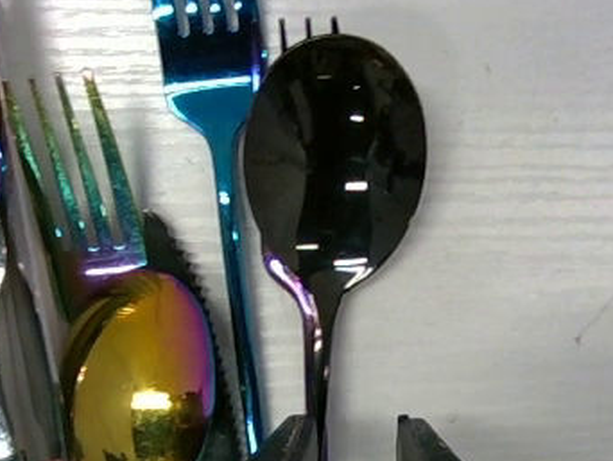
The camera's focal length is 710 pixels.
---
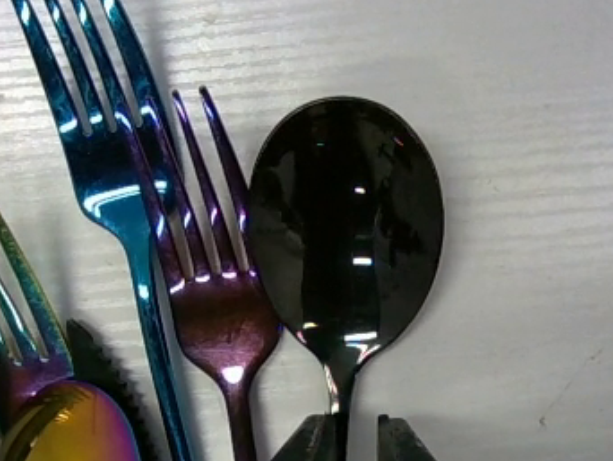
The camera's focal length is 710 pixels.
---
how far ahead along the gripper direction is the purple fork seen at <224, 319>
Approximately 2.0 centimeters
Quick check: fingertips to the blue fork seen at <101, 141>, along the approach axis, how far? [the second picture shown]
Approximately 4.5 centimeters
